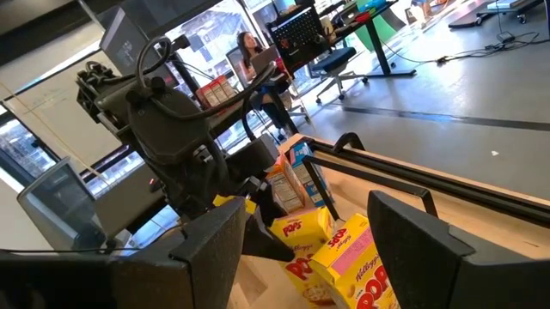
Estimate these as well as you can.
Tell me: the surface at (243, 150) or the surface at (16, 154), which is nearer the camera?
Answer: surface at (243, 150)
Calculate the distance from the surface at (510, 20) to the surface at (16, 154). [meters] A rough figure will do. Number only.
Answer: 5.6
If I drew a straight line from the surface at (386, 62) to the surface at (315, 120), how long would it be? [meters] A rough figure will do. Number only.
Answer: 1.1
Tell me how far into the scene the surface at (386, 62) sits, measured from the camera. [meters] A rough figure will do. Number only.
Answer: 3.4
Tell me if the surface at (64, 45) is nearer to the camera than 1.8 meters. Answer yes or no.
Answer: No.
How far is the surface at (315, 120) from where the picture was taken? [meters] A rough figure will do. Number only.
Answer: 3.5
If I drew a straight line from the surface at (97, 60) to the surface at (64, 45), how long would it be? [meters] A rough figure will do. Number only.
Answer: 0.4
